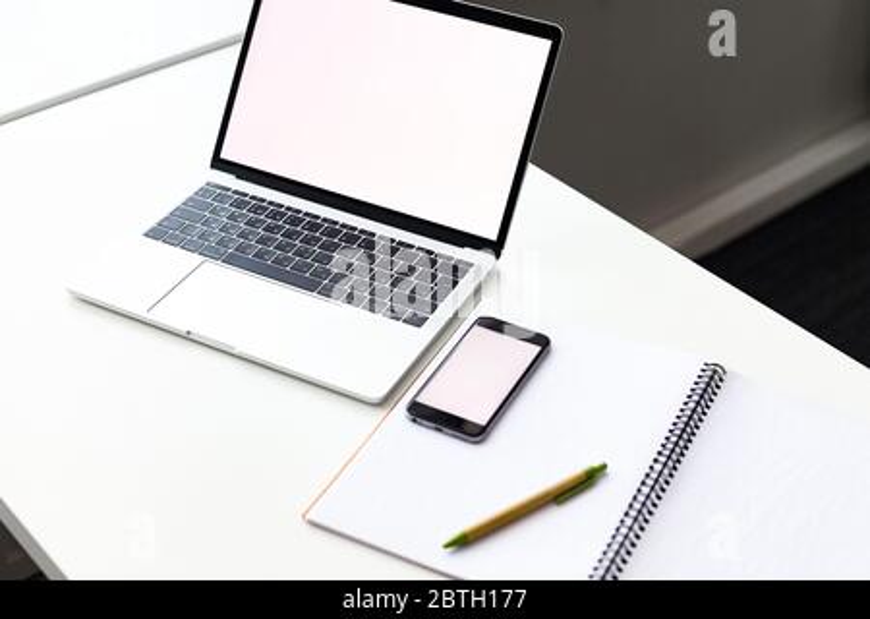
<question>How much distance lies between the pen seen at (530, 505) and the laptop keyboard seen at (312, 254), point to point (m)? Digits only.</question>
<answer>0.3</answer>
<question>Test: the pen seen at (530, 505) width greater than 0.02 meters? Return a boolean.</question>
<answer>false</answer>
